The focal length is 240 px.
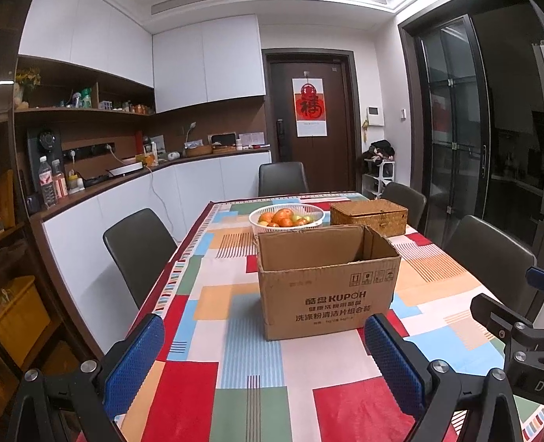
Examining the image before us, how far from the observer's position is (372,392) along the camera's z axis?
0.267m

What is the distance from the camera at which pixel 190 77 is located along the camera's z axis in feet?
5.971

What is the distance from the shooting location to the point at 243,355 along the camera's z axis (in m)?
0.362

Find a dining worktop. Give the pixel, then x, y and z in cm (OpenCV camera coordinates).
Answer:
[350,416], at (11.0, 25.9, 23.5)

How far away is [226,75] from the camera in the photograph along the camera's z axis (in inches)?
72.62

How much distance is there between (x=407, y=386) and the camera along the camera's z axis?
61mm

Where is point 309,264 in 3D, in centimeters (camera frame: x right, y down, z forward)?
(7.8, 9.1, 49.9)

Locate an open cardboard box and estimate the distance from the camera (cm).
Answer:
(326, 290), 35.4 cm

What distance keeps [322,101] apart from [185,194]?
174.7cm

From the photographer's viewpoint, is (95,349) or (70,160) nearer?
(95,349)

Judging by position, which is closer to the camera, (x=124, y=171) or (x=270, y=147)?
(x=124, y=171)

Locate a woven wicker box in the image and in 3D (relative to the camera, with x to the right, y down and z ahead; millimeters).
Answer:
(370,215), at (309, -22, 722)

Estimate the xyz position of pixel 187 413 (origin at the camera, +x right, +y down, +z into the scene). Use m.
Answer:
(-0.120, 0.272, 0.250)

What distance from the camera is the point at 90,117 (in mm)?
1240

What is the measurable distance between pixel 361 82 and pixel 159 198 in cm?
228.0

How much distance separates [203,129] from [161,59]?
876 mm

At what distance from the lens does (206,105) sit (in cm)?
206.3

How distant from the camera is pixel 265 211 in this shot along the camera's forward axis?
923 millimetres

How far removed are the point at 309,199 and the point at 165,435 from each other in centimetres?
121.3
